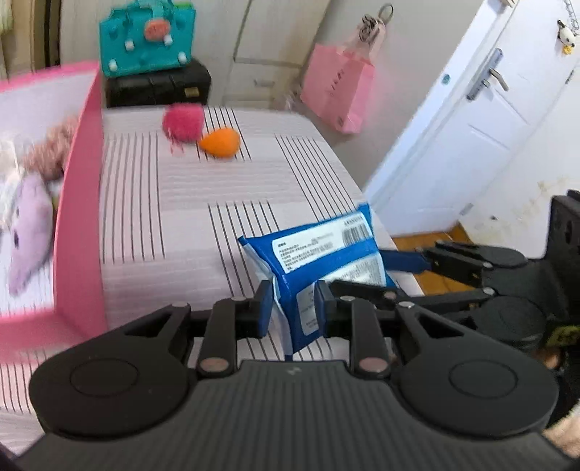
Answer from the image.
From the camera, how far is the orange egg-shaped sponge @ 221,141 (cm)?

32.5

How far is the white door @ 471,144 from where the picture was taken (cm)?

91.2

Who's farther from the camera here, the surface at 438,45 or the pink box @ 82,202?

surface at 438,45

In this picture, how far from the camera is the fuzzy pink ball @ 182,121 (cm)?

31.9

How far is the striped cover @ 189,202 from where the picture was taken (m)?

0.285

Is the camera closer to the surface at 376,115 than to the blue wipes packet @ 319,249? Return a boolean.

False

